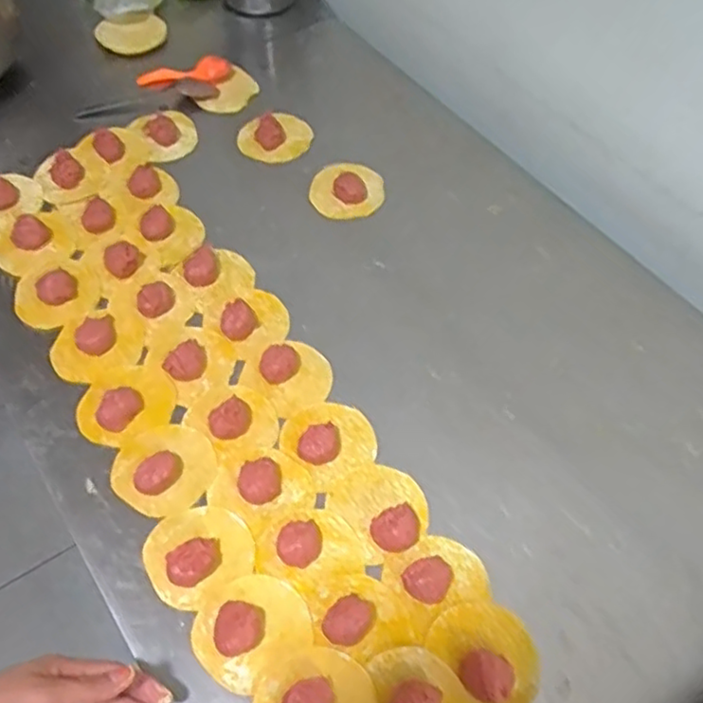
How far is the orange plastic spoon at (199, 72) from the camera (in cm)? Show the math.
Opposite edges: (137, 77), (231, 72)
Physical size parallel to the image plane ≈ 11.3 cm
Size in the image = √((231 − 137)² + (77 − 72)²) = 94 px
Focal length ≈ 680 px
Distance from the camera = focal length × physical size ÷ size in the image = 680 × 11.3 ÷ 94 = 81.7 cm
